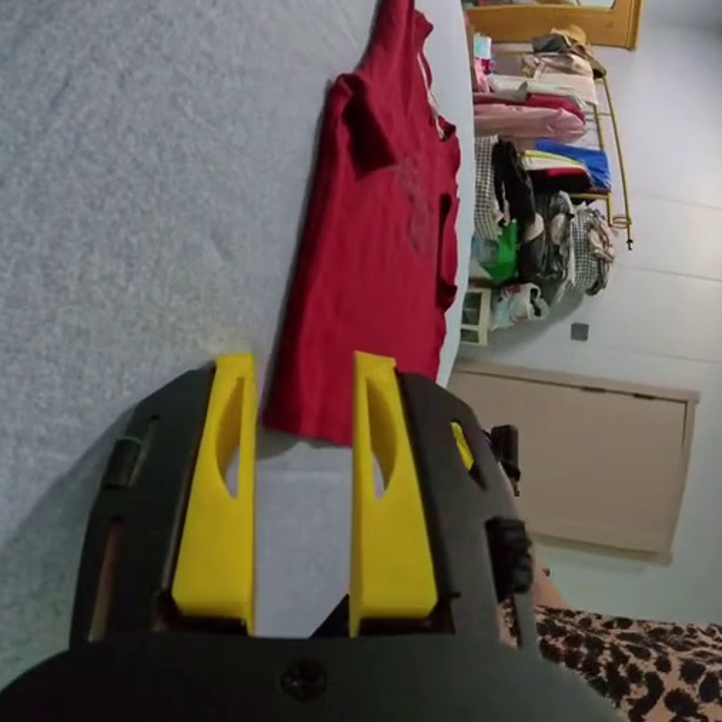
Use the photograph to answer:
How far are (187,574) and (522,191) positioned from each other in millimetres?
2015

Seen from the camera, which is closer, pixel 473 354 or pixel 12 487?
pixel 12 487

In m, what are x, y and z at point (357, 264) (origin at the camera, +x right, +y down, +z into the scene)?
(-0.002, -0.066, 0.275)

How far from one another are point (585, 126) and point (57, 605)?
3.214m

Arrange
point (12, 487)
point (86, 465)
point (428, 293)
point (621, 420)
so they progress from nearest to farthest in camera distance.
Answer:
1. point (12, 487)
2. point (86, 465)
3. point (428, 293)
4. point (621, 420)

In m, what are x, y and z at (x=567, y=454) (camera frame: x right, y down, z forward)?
(1.278, 0.559, 2.298)

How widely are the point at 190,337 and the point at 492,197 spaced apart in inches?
74.10

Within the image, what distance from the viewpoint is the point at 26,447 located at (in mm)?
80

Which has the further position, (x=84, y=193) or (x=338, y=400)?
(x=338, y=400)

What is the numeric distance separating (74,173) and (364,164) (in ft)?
0.694

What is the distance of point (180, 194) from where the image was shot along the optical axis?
0.403 ft

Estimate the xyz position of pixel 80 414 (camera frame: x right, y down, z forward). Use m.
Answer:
(-0.080, 0.015, 0.097)

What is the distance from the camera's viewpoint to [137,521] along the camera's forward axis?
6.7 cm

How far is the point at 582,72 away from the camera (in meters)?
2.180

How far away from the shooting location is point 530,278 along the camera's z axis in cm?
213.3

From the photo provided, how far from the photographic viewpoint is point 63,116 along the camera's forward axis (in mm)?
76

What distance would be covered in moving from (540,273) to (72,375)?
2.288 m

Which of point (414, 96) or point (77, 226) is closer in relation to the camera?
point (77, 226)

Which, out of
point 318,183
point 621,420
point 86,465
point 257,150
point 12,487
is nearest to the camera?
point 12,487

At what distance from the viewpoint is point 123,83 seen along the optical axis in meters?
0.091

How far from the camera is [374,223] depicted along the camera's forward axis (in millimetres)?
298

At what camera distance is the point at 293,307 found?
0.199m

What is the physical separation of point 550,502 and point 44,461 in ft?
8.792
